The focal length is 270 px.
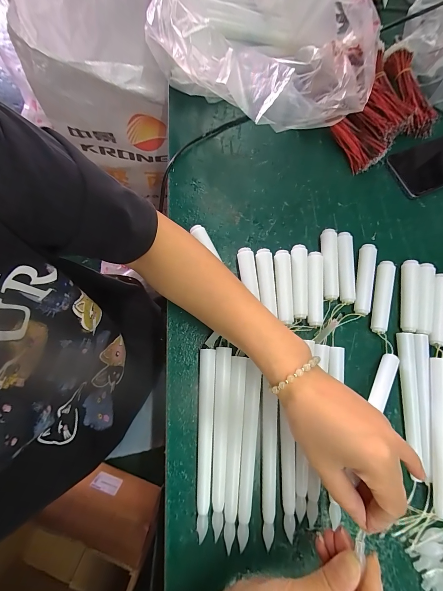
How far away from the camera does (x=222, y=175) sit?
1.228ft

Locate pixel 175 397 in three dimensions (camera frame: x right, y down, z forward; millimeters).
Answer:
(-49, 108, 285)

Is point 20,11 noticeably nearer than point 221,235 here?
No

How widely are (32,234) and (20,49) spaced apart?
47.2 cm

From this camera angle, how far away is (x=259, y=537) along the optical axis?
0.255 metres

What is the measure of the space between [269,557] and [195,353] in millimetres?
199

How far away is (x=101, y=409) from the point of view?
1.316 ft

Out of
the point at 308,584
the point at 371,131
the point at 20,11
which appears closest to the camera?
the point at 308,584

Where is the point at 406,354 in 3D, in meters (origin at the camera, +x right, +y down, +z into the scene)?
(0.205, 0.065, 0.298)

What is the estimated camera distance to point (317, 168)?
1.247ft

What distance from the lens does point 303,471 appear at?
0.872 ft

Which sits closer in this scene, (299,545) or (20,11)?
(299,545)

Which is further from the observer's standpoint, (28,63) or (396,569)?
(28,63)

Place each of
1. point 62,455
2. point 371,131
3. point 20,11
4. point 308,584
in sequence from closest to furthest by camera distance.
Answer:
point 308,584 → point 62,455 → point 371,131 → point 20,11

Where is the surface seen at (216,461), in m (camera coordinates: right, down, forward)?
(-0.005, 0.165, 0.267)

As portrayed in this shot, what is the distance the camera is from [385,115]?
1.202 ft

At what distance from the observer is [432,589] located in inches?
9.74

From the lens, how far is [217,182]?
370 millimetres

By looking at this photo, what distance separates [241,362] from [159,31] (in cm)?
44.5

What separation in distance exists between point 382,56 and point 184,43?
28.7 cm

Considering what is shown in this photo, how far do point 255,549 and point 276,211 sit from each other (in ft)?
1.205

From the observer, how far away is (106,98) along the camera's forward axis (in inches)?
18.83

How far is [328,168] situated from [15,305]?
40.6cm
